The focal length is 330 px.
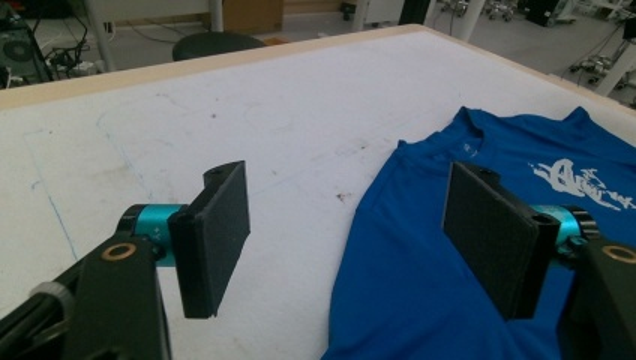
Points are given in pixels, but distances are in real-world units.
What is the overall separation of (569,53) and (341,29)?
2347mm

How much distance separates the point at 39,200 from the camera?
0.715 ft

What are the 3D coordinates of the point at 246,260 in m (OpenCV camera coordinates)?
(-0.045, 0.051, 0.206)

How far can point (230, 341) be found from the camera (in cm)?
16.9

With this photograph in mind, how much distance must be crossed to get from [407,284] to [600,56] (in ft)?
12.053

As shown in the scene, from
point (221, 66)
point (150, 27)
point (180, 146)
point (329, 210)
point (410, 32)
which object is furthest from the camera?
point (150, 27)

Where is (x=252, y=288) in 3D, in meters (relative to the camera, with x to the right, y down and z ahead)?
(-0.039, 0.064, 0.193)

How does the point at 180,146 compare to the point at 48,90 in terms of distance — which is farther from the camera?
the point at 48,90

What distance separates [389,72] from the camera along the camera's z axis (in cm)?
47.0

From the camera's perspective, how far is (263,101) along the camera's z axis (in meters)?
0.359

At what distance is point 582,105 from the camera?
486mm

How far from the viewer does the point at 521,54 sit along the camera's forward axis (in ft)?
9.597

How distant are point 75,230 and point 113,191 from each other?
0.038 meters

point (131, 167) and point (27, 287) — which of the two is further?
point (131, 167)

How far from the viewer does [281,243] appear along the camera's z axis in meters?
0.220

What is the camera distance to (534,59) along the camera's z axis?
2878mm

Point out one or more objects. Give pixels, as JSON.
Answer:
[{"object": "T-shirt", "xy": [450, 248]}]

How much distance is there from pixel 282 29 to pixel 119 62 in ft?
3.891
